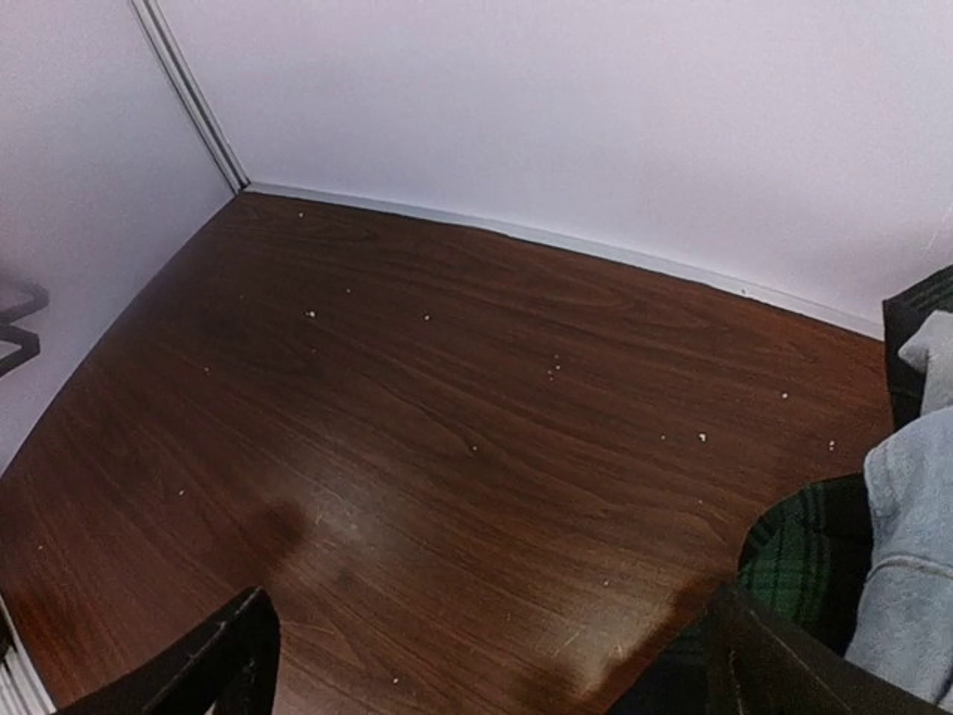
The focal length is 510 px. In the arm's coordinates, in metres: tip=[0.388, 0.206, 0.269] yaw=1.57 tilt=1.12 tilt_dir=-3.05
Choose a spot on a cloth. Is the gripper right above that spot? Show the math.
Cloth: at (920, 349)
Spot straight below the gripper: (560, 680)
Offset right in the picture ≈ 0.171 m
Offset up in the picture ≈ 0.080 m
Picture right, in the arm's axes = (cos(yaw), sin(yaw)) = (cos(1.57), sin(1.57)) = (0.001, 1.000)
Picture up, in the arm's axes = (-sin(yaw), cos(yaw)) = (-1.000, 0.001)
Move = offset right × picture right + offset up × picture up = 0.171 × (0.001, 1.000) + 0.080 × (-1.000, 0.001) = (-0.080, 0.171) m
Goal = tip + move = (0.388, 0.206) + (-0.080, 0.171) = (0.308, 0.377) m
Length of the move = √((-0.080)² + 0.171²) = 0.189 m
Lined up (within 0.02 m)? 0.189 ≥ 0.02, so no
